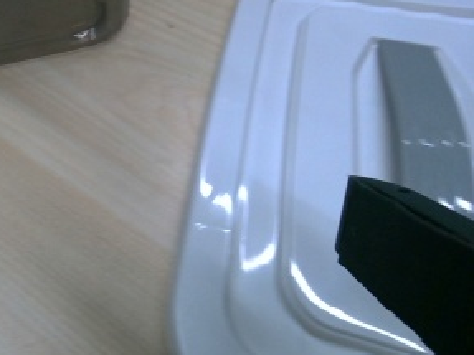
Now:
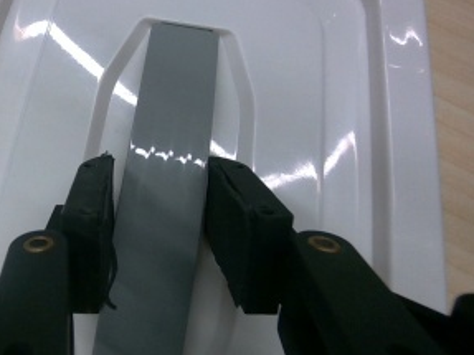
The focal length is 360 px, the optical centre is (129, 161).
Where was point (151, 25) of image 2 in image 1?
[376, 42]
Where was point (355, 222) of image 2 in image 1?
out of view
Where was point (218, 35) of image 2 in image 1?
[431, 49]
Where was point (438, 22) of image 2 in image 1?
out of view
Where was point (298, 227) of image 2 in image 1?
out of view
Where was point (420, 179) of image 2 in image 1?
out of view
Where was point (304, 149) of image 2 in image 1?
out of view
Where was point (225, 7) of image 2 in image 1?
[428, 32]
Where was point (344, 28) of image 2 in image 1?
out of view
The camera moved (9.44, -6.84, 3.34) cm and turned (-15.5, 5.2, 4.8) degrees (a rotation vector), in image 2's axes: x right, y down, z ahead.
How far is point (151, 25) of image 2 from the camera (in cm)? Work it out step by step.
Match in image 1: (376, 42)
Lens distortion: small
With the camera's turn undone = (376, 42) rotated by (15.5, -5.2, -4.8) degrees = (346, -90)
Shift in x = 346 - 151 = 195 px
Pixels from centre = 346 - 129 = 217 px
Depth = (focal length · move right - pixels from centre · move ahead) / shift = (360 · 9.44 - 217 · 3.34) / 195 = (3398.4 - 724.78) / 195 = 2673.62 / 195 = 13.7 cm
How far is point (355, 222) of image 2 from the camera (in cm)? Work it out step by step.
Match in image 1: out of view, so can't triangulate
Depth ≈ 12.3 cm
